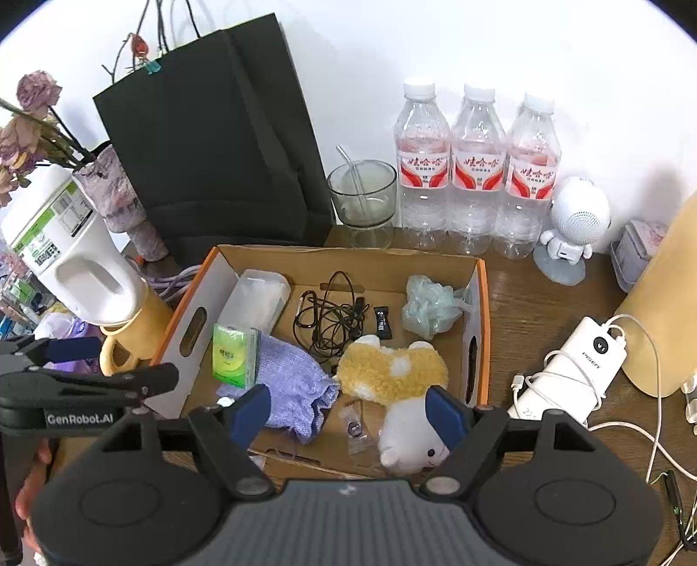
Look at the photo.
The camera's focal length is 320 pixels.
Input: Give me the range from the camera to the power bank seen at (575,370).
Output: 26.0cm
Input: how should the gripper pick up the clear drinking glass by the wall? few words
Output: gently, keep upright, mind the straw
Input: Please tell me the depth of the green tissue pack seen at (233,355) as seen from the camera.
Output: 32.9cm
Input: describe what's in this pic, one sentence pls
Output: A robot gripper is over a cluttered wooden desk with an open box of small items in the middle, and bottles, a glass, a black paper bag and other household things around it.
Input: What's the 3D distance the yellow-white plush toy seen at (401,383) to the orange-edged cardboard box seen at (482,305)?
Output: 10.6cm
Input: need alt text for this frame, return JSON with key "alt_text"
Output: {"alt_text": "Gripper view of a cluttered desk with an open box of assorted items, surrounded by bottles, a black bag, dried flowers and a white cable."}
